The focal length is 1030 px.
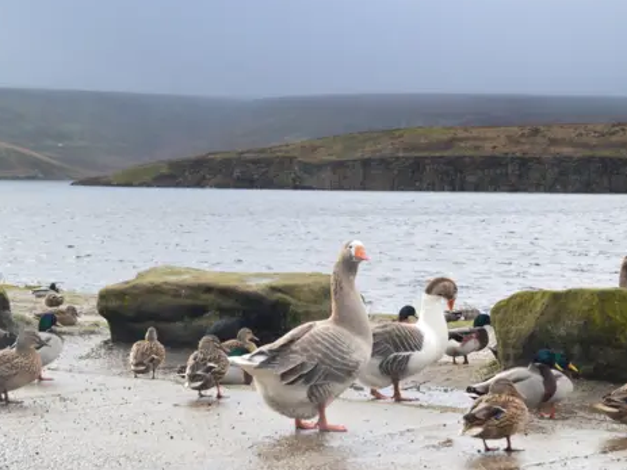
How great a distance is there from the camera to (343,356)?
36.1ft

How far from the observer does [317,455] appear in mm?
10002

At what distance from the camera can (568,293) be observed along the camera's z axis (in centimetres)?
1510

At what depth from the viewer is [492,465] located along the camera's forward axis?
959 cm

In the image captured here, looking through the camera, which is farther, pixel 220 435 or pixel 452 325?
pixel 452 325

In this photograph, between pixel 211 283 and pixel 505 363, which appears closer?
pixel 505 363

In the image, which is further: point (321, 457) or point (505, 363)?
point (505, 363)

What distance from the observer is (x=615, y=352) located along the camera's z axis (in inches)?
572

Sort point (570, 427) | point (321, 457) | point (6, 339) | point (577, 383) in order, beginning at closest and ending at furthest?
1. point (321, 457)
2. point (570, 427)
3. point (577, 383)
4. point (6, 339)

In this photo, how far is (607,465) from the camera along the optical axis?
9618mm

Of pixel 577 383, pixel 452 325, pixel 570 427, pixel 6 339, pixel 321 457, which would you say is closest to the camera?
pixel 321 457

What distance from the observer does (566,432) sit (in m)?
11.3

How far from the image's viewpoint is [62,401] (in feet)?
43.0

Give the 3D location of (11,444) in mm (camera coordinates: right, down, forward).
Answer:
(-3060, 2129, 10549)

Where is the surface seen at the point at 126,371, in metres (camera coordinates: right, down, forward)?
(-3.05, 2.24, 16.91)

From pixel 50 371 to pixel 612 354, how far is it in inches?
336

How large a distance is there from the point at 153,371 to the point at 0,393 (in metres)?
3.26

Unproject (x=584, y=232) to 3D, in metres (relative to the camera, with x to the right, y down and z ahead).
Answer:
(20.94, -0.21, 78.59)

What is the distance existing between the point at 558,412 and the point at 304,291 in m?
7.36

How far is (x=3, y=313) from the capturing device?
66.1 feet

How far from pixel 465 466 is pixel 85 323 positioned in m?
15.8

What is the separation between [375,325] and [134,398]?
11.6 feet

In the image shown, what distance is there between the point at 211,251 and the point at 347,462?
55.3 metres
